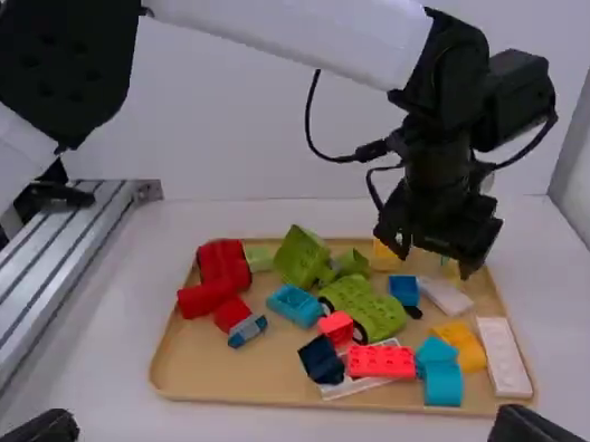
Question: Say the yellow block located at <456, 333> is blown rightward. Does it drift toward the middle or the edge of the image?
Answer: the edge

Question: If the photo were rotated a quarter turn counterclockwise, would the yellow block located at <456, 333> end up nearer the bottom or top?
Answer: top

